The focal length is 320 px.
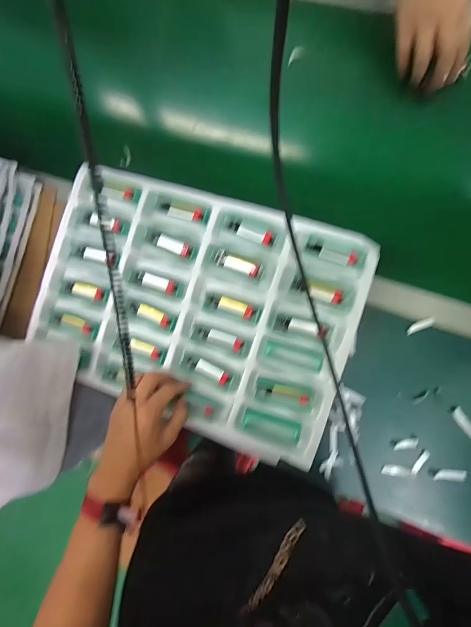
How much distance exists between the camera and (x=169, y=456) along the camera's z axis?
90.9 centimetres

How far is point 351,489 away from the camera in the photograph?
485 mm

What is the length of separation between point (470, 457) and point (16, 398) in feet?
2.207

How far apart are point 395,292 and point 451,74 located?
327 millimetres

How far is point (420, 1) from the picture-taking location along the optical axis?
41.2cm

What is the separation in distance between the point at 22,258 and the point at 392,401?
68.7 centimetres

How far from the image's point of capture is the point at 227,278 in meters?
0.445

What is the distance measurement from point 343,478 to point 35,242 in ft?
2.231

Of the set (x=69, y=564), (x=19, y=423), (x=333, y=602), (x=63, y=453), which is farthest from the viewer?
(x=63, y=453)

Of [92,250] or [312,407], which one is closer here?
[312,407]

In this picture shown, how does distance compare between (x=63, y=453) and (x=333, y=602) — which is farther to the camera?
(x=63, y=453)

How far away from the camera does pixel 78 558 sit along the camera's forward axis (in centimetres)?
33.4

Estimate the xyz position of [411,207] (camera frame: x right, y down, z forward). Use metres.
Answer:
(0.334, -0.202, 0.602)

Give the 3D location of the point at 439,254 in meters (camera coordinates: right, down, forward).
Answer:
(0.367, -0.106, 0.568)

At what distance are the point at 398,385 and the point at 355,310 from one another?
0.164 metres

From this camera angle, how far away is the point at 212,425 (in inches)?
17.51

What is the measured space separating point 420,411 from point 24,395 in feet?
1.840

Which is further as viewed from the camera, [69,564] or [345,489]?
[345,489]

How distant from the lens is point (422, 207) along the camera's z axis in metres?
0.588

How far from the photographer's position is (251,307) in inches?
17.15

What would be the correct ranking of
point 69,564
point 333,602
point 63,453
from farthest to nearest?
point 63,453
point 69,564
point 333,602

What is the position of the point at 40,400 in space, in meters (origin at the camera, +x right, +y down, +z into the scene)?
(-0.260, 0.116, 0.422)

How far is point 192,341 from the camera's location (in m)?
0.453
